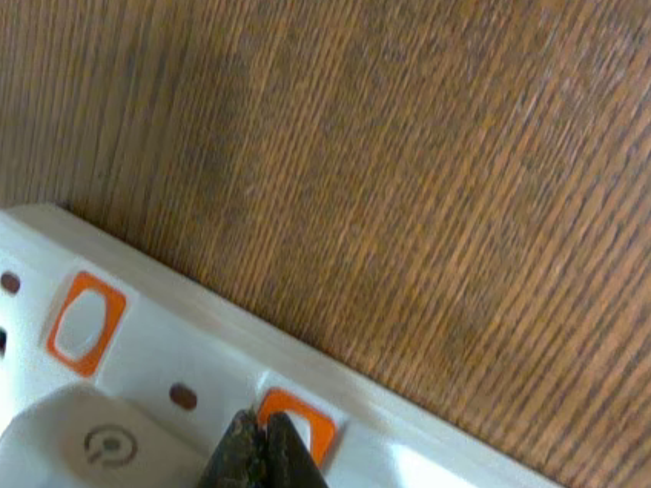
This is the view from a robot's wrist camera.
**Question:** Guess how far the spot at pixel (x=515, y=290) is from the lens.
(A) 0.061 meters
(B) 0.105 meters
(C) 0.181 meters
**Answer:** B

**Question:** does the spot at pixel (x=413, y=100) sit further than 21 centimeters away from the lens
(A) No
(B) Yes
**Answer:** A

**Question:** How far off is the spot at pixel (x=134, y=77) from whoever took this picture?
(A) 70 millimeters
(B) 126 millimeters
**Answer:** B

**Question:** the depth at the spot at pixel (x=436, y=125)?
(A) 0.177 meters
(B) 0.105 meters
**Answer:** B

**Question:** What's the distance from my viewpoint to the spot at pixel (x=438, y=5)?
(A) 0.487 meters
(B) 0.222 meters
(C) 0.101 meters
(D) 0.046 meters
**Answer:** C

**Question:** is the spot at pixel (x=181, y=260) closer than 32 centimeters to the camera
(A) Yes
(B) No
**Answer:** A

